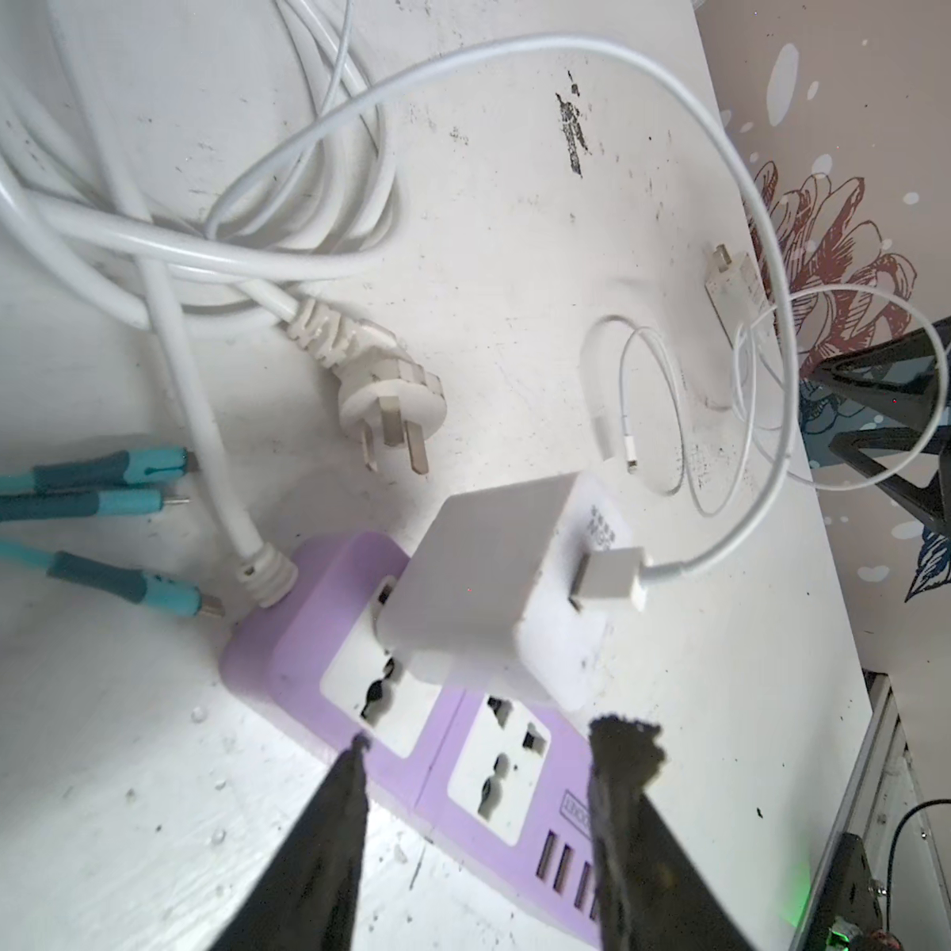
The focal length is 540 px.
If the end effector should aim straight at the white charger located at (483,577), what in-plane move is needed?

right: 0.3 cm, up: 1.1 cm

Measure how far the power strip located at (330,567) is from the gripper's fingertips.
[A] 11.8 cm
[B] 6.3 cm

[B]

Using the camera on my hand, how far up or down is the three-pin plug located at (383,402) from where I point?
[A] up: 3.0 cm
[B] down: 3.0 cm

[A]

Work out how far left or right the three-pin plug located at (383,402) is from the claw.
[A] right: 2.6 cm
[B] left: 2.6 cm

[B]

